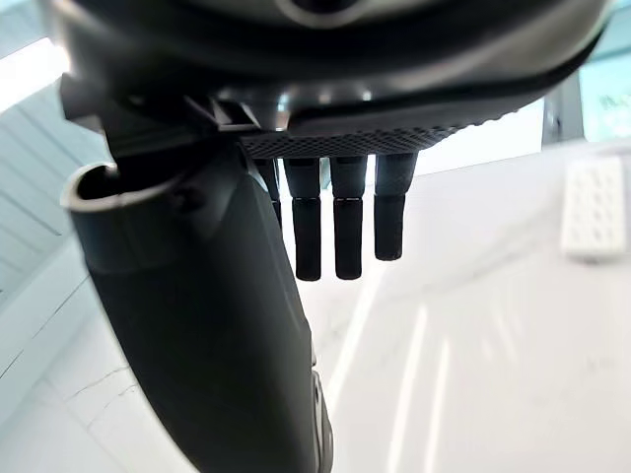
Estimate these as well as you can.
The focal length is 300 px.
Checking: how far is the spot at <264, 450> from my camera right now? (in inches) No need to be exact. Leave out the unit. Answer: 3
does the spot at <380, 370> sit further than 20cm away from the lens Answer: Yes
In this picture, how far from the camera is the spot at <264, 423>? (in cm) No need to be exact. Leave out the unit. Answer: 6
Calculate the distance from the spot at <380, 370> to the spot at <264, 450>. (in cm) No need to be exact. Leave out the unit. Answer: 45
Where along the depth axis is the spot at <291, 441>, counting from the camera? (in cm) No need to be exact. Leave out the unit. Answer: 7
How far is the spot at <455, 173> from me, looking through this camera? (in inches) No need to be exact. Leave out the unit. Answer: 27
